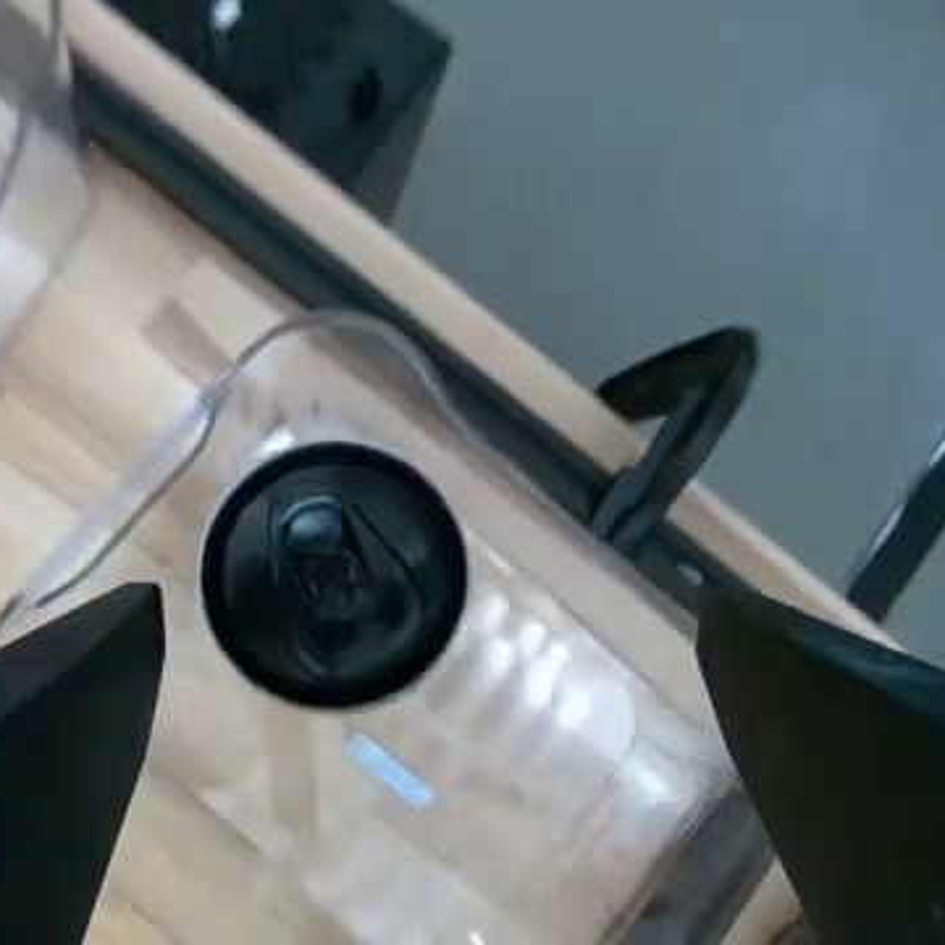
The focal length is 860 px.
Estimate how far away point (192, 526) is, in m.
0.326
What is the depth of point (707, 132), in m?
1.261
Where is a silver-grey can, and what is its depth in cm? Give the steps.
Position in the image: (334, 570)
Endpoints: (274, 459), (391, 694)
Span in pixels = √((391 − 274)² + (694 − 459)²) = 263 px
Actual span ≈ 5.3 cm
Depth = focal length × actual span ÷ span in pixels = 860 × 5.3 ÷ 263 = 17.3 cm
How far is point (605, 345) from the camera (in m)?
1.230
